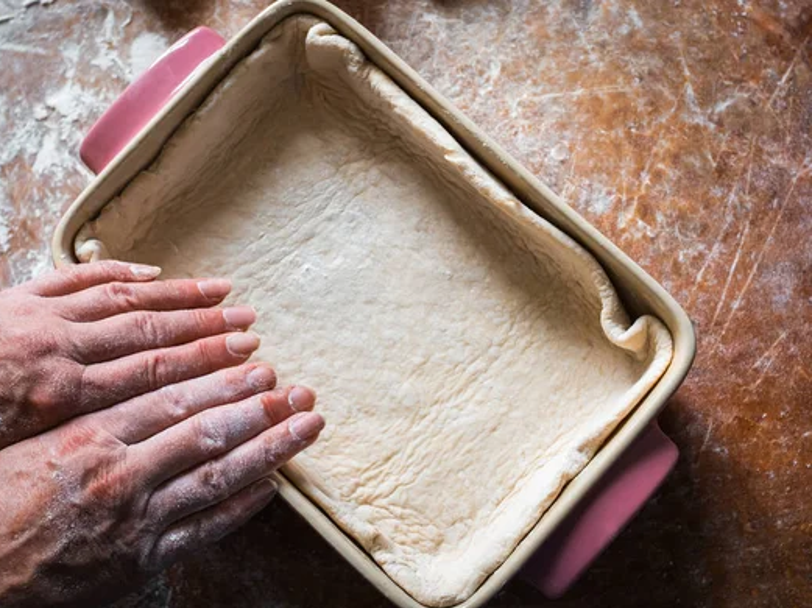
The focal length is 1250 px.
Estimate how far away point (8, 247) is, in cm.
63.5
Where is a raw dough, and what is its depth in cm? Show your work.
Position in the image: (391, 303)
Edges: (218, 88), (550, 499)
Span in the image = sqrt((550 - 218)**2 + (499 - 88)**2) = 528 px
True span ~ 25.0 cm
Depth = focal length * true span / span in the image = 1250 * 25.0 / 528 = 59.2 cm
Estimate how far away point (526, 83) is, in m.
0.63
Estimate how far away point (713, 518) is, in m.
0.60
